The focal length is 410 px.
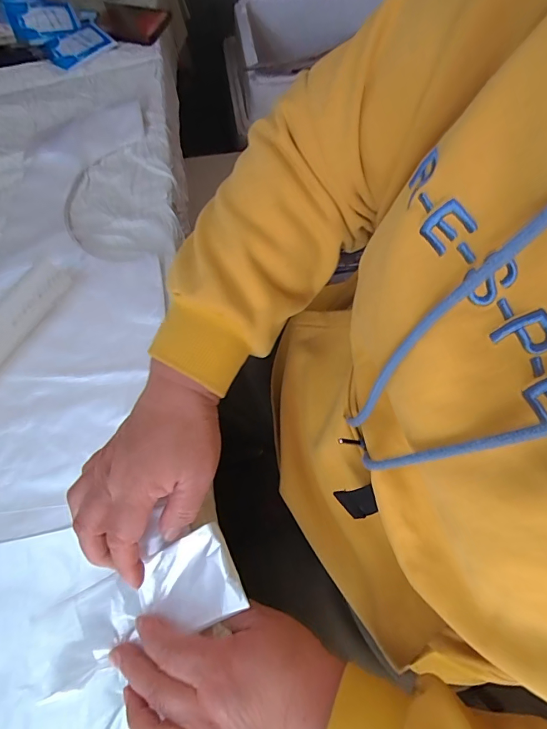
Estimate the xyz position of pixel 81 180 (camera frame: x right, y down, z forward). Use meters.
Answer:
(-0.231, -0.221, 0.493)

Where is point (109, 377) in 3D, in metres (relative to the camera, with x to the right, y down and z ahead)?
(-0.157, 0.013, 0.393)

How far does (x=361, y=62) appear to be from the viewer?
0.755ft

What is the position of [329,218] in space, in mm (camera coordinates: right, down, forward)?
(41, -106, 298)

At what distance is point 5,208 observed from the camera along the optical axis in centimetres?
47.7

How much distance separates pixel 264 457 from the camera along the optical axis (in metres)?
0.82

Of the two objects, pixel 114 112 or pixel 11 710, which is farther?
pixel 114 112

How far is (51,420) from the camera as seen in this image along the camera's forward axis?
0.38 meters

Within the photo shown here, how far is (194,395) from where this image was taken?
0.972 ft

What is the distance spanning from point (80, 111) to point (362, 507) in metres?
0.60

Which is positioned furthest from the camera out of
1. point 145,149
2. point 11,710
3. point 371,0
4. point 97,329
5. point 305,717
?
point 371,0

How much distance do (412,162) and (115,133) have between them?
0.42 metres

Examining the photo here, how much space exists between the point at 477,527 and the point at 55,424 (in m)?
0.35

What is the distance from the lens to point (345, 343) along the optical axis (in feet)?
1.28

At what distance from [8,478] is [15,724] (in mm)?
178

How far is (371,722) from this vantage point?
23.4 centimetres

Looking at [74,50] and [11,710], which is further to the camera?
[74,50]

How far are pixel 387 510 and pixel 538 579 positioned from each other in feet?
0.33

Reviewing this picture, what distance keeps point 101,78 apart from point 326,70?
18.19 inches

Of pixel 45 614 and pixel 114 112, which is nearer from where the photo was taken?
pixel 45 614

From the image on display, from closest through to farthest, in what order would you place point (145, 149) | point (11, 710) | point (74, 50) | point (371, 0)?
point (11, 710) < point (145, 149) < point (74, 50) < point (371, 0)

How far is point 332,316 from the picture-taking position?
0.41m

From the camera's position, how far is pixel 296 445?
37.4 centimetres
